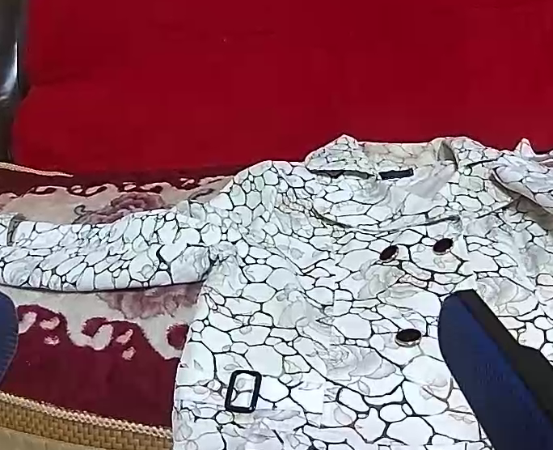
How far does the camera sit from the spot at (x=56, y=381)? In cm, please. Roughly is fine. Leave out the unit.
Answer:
46
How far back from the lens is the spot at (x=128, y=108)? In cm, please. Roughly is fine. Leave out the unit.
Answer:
85
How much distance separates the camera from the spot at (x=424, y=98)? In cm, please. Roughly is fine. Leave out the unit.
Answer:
76
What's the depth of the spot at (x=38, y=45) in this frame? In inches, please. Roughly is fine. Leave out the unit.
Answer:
36
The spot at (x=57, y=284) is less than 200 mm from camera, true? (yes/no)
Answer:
no
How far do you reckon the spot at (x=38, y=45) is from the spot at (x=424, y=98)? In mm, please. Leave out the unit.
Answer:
779
